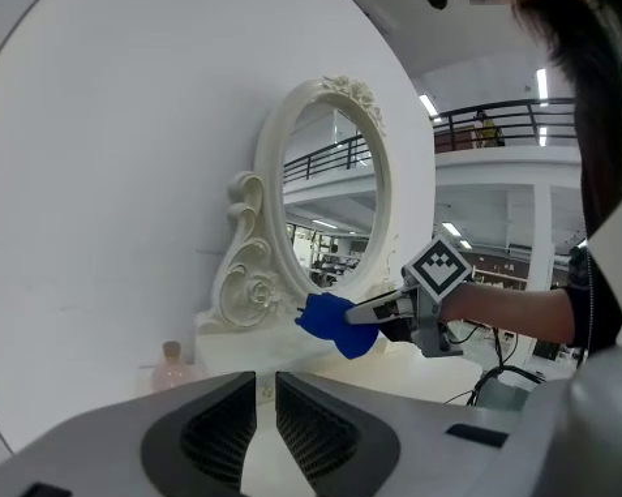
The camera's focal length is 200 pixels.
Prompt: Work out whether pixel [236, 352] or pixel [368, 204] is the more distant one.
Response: When pixel [236, 352] and pixel [368, 204] are compared by camera distance, the farther is pixel [368, 204].

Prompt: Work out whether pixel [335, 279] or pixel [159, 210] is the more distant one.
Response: When pixel [335, 279] and pixel [159, 210] are compared by camera distance, the farther is pixel [335, 279].

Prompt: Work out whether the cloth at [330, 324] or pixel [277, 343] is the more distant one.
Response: When the cloth at [330, 324] and pixel [277, 343] are compared by camera distance, the farther is pixel [277, 343].

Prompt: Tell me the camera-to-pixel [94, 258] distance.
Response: Pixel [94, 258] is at a depth of 226mm.

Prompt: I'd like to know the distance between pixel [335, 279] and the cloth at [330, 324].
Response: Measured point to point, pixel [335, 279] and the cloth at [330, 324] are 301mm apart.

